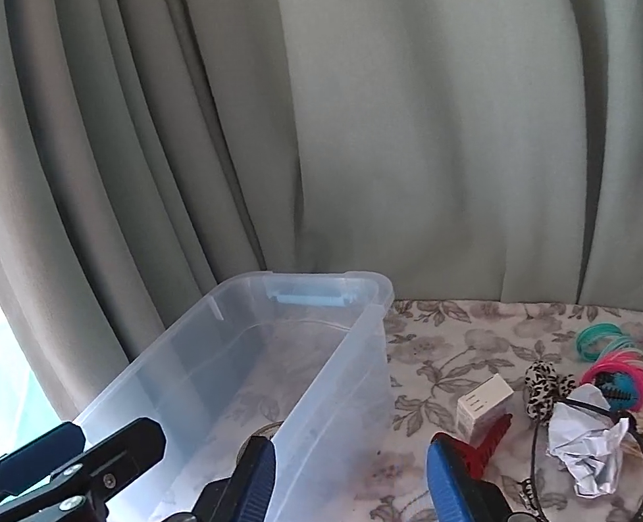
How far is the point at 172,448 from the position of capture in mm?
390

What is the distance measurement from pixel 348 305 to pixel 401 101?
9.21 inches

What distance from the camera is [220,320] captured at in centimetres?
41.9

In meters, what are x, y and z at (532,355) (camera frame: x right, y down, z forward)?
(0.247, 0.103, 0.417)

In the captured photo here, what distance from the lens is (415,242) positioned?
51.6 cm

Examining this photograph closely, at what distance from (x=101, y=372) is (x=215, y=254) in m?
0.275

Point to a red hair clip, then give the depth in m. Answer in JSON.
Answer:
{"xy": [489, 444], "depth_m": 0.301}

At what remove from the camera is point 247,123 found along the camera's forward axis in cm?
51.6

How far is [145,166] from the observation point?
455 mm

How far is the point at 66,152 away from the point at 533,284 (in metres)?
0.552

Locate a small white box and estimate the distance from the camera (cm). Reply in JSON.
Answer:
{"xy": [484, 401], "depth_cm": 30.3}

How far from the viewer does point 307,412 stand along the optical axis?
22.6 centimetres

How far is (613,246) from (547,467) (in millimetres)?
275

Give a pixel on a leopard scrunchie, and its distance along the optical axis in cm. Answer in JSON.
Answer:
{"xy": [543, 386], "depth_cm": 31.5}

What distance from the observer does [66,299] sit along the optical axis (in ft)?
1.066

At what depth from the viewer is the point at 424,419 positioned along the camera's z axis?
382mm

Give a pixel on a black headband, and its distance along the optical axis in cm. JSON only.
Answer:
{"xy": [532, 495], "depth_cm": 26.2}

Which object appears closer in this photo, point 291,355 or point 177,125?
point 291,355

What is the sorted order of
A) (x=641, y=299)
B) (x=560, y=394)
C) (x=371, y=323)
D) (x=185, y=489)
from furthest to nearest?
1. (x=641, y=299)
2. (x=185, y=489)
3. (x=560, y=394)
4. (x=371, y=323)

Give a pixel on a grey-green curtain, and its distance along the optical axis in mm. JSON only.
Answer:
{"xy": [405, 105], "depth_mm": 422}

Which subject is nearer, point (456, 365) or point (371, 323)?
point (371, 323)

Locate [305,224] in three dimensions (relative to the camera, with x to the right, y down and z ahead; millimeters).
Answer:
(-23, -53, 580)
